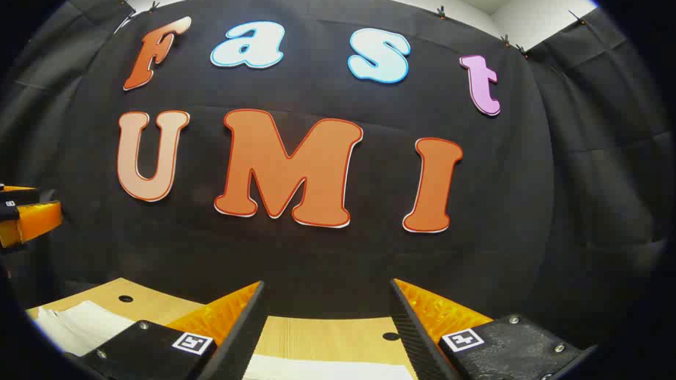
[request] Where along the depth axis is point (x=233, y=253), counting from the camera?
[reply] 56.6 centimeters
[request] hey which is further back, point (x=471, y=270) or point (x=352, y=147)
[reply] point (x=471, y=270)
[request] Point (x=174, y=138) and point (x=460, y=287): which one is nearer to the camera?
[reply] point (x=174, y=138)
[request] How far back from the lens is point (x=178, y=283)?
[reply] 54.4 centimeters
